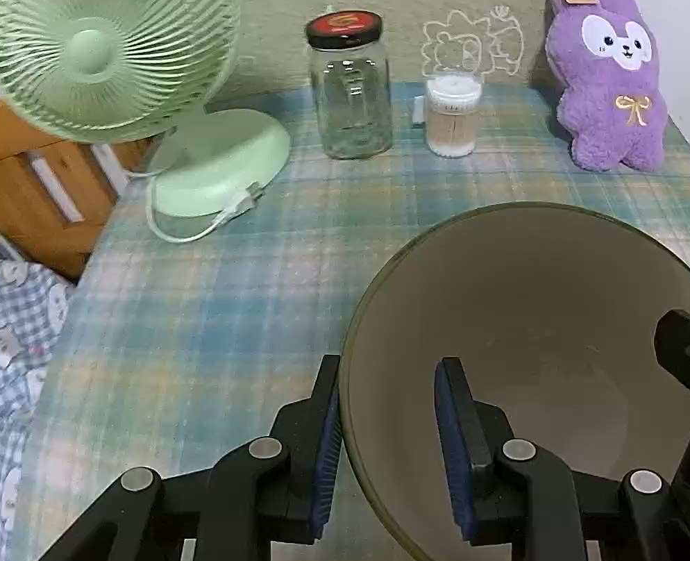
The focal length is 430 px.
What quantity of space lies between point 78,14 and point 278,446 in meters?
0.29

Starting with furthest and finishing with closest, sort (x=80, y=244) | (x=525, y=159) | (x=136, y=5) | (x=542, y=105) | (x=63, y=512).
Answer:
(x=80, y=244) > (x=542, y=105) > (x=525, y=159) > (x=63, y=512) > (x=136, y=5)

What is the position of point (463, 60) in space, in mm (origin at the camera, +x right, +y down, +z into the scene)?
(141, -270, 459)

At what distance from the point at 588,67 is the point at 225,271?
1.334ft

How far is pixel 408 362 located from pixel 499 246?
5.1 centimetres

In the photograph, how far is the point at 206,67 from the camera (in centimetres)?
27.9

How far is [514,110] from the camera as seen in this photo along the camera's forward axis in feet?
1.49

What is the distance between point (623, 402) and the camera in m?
0.13

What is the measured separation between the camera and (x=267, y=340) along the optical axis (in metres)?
0.32

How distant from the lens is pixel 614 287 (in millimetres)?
130

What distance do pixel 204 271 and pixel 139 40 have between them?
8.10 inches

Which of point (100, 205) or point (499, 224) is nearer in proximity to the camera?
point (499, 224)

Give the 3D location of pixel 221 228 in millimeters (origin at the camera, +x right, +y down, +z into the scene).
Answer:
(-120, -49, 400)

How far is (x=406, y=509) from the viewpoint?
0.313 feet

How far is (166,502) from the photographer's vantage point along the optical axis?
70 mm

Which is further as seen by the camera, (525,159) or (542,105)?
(542,105)

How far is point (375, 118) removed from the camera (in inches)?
15.43

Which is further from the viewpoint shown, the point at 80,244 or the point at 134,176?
the point at 80,244

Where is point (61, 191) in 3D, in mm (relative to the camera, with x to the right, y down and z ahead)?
(-528, -153, 649)

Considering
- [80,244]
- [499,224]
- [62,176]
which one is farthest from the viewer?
[80,244]

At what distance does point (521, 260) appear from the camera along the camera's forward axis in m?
0.14

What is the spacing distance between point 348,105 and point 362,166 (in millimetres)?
74

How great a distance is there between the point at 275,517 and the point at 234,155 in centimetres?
41.6
